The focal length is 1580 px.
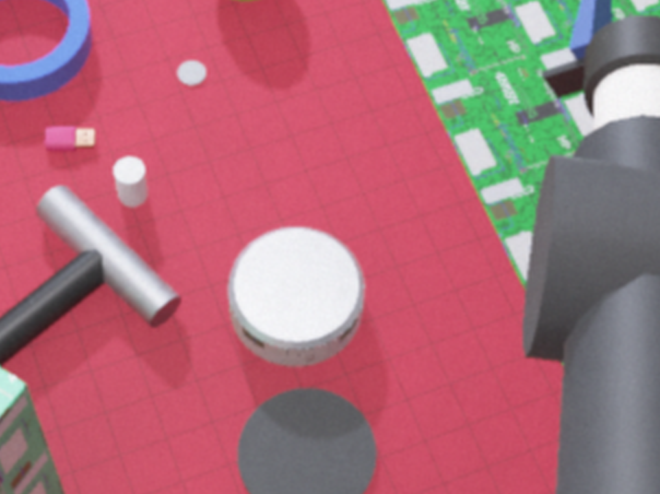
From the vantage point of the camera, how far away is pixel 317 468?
968 millimetres

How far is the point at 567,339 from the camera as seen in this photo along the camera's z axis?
29.51 inches

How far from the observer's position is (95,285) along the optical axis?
1.007 m

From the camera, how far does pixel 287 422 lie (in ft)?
3.219

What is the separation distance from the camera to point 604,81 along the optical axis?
0.842 m

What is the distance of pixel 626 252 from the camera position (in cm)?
73.2
